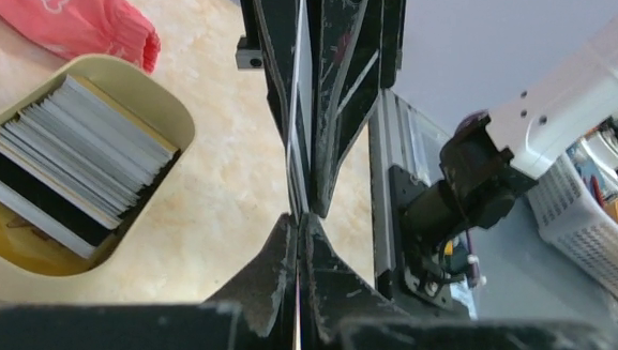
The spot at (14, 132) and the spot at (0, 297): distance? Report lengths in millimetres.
Looks like 95 mm.
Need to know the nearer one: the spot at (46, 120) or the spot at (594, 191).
That's the spot at (46, 120).
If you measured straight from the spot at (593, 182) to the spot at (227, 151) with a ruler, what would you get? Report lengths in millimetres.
About 624 mm apart.
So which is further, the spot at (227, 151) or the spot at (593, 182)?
The spot at (593, 182) is more distant.
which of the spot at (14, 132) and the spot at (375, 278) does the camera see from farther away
The spot at (375, 278) is further.
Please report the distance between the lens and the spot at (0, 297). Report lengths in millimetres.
234 mm.
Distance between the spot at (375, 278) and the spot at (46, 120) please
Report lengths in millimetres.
329 mm
